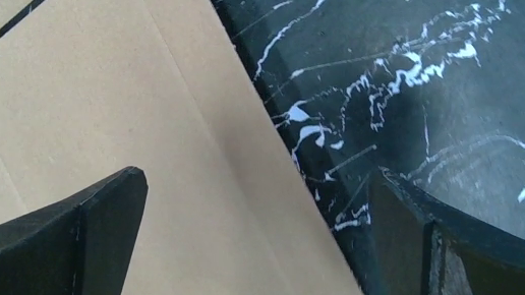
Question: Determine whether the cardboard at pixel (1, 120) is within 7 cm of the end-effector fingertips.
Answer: no

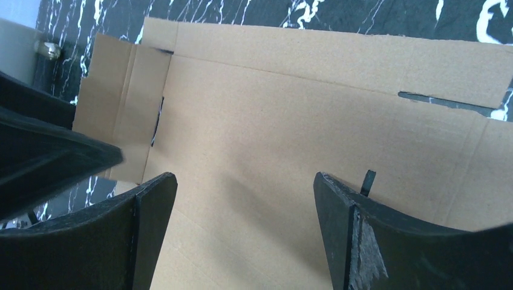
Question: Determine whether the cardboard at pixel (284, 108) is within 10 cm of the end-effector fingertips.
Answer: yes

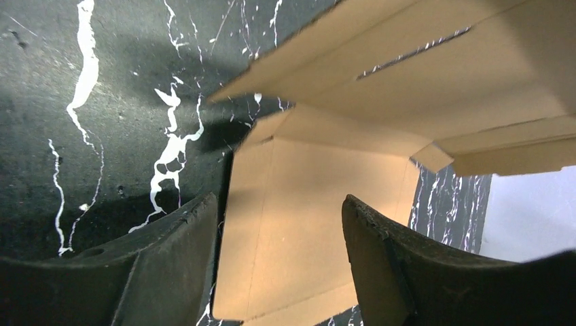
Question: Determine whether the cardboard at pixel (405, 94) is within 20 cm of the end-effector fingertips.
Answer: yes

